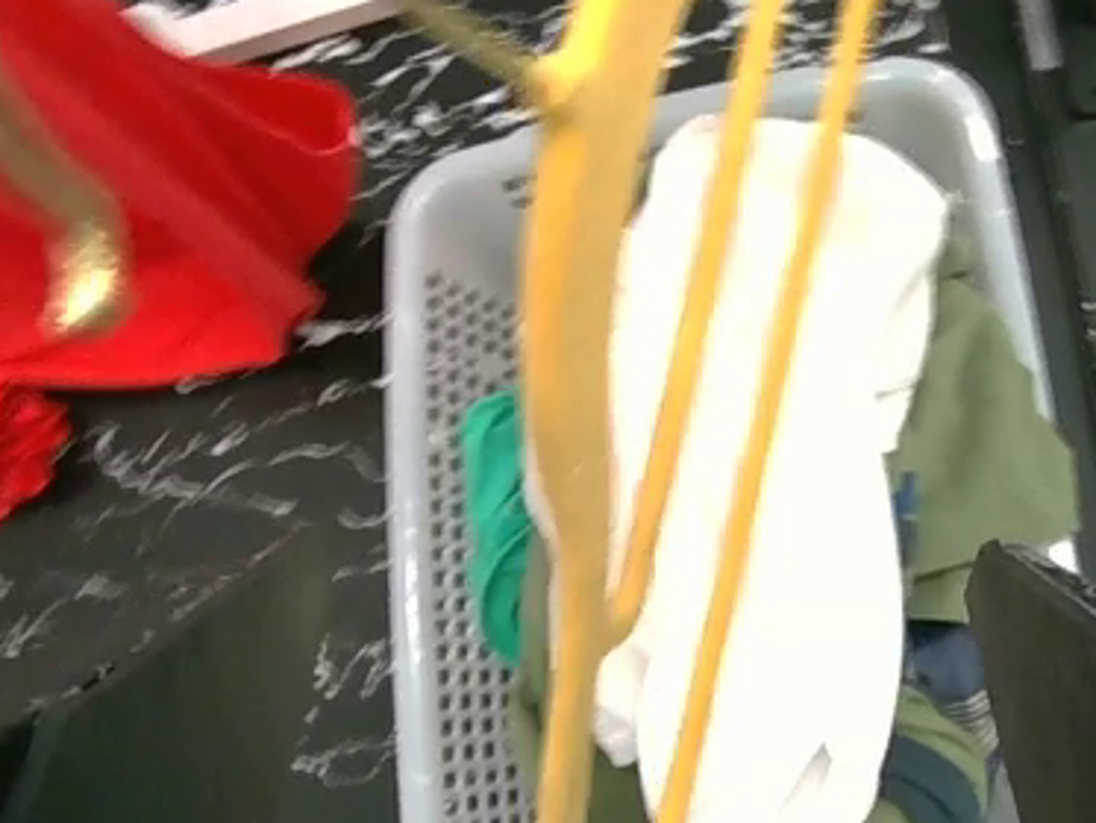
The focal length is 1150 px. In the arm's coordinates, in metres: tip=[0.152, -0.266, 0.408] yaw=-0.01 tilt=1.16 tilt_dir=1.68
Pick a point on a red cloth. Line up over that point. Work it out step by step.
Red cloth: at (227, 160)
Where the gripper would land: (840, 671)
Gap right in the image ≈ -0.263 m
Gap up in the image ≈ 0.224 m
Image right, in the arm's axes = (cos(yaw), sin(yaw)) = (cos(-0.01), sin(-0.01)) = (1.000, -0.010)
Image up, in the arm's axes = (-sin(yaw), cos(yaw)) = (0.010, 1.000)
Move = gap right · image right + gap up · image up = -0.263 · (1.000, -0.010) + 0.224 · (0.010, 1.000) = (-0.261, 0.227) m
Target = tip + move = (0.152, -0.266) + (-0.261, 0.227) = (-0.109, -0.039) m
Length of the move = √((-0.261)² + 0.227²) = 0.346 m
Lined up to begin with (within 0.02 m)? 0.346 ≥ 0.02, so no
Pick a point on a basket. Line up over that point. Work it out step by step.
Basket: at (462, 210)
Where the gripper would land: (840, 671)
Gap right in the image ≈ -0.175 m
Gap up in the image ≈ 0.215 m
Image right, in the arm's axes = (cos(yaw), sin(yaw)) = (cos(-0.01), sin(-0.01)) = (1.000, -0.010)
Image up, in the arm's axes = (-sin(yaw), cos(yaw)) = (0.010, 1.000)
Move = gap right · image right + gap up · image up = -0.175 · (1.000, -0.010) + 0.215 · (0.010, 1.000) = (-0.173, 0.217) m
Target = tip + move = (0.152, -0.266) + (-0.173, 0.217) = (-0.021, -0.049) m
Length of the move = √((-0.173)² + 0.217²) = 0.278 m
Lined up to begin with (within 0.02 m)? 0.278 ≥ 0.02, so no
